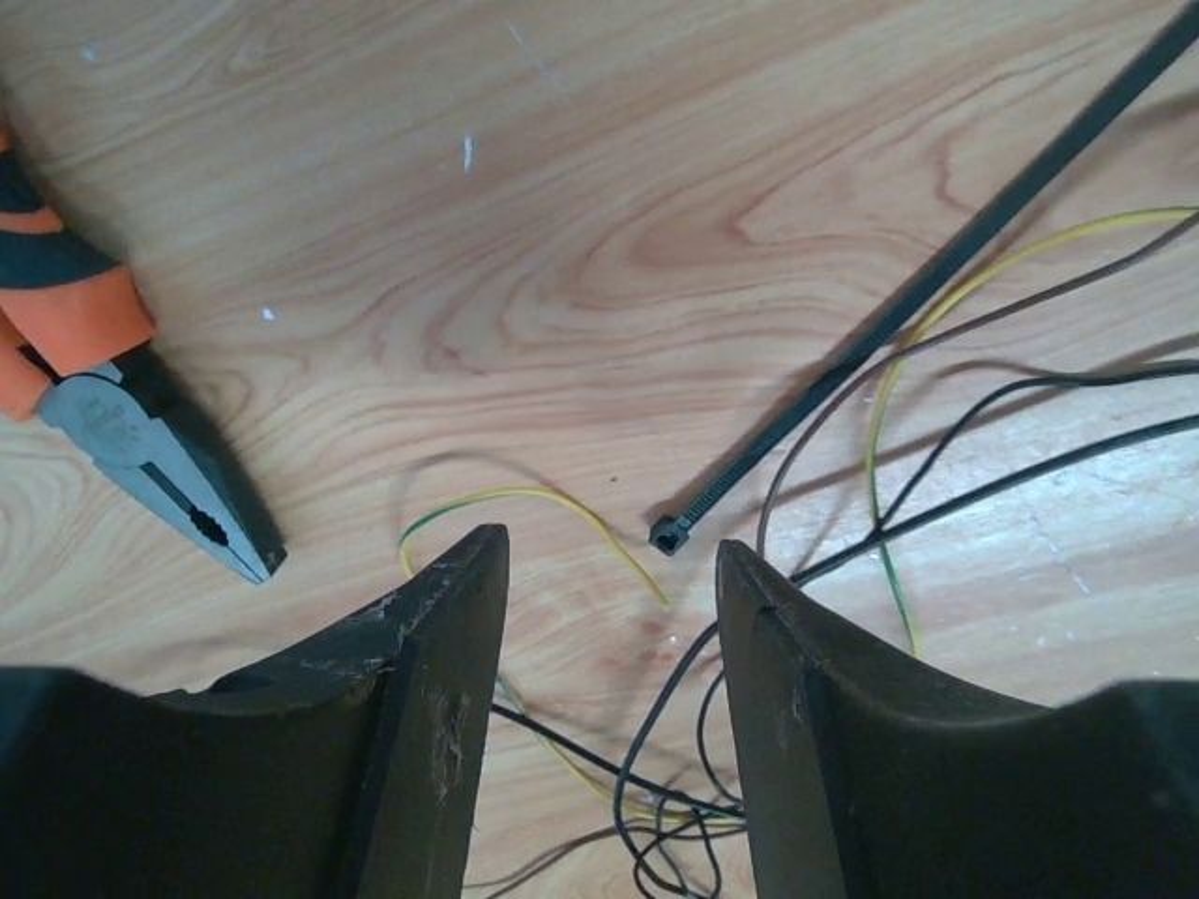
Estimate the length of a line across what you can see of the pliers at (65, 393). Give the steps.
Real size ~ 3.7 cm
Edges: (19, 420), (147, 346)
Size in the image = sqrt((147 - 19)**2 + (420 - 346)**2) = 148 px
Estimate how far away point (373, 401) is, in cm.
18.2
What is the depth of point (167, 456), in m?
0.18
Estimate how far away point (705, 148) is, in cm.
14.4
